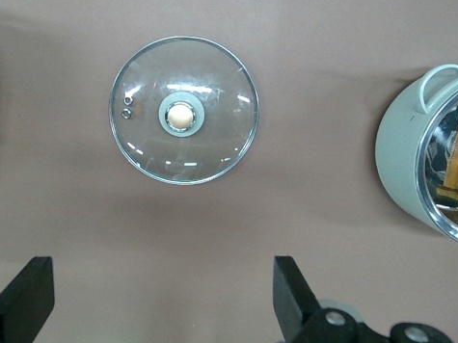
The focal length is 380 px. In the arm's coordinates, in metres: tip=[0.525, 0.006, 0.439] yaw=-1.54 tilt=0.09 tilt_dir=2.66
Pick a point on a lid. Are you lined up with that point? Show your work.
Lid: at (183, 99)
Spot straight below the gripper: (193, 120)
Offset right in the picture: about -0.015 m
Offset up in the picture: about 0.030 m
Picture right, in the arm's axes = (cos(yaw), sin(yaw)) = (cos(-1.54), sin(-1.54)) = (0.031, -1.000)
Picture up, in the arm's axes = (-sin(yaw), cos(yaw)) = (1.000, 0.031)
Move = offset right * picture right + offset up * picture up = -0.015 * (0.031, -1.000) + 0.030 * (1.000, 0.031) = (0.030, 0.016) m
New position = tip + move = (0.525, 0.006) + (0.030, 0.016) = (0.555, 0.022) m
Distance to move = sqrt(0.030^2 + 0.016^2) = 0.034 m
Lined up (within 0.02 m)? 0.034 >= 0.02, so no
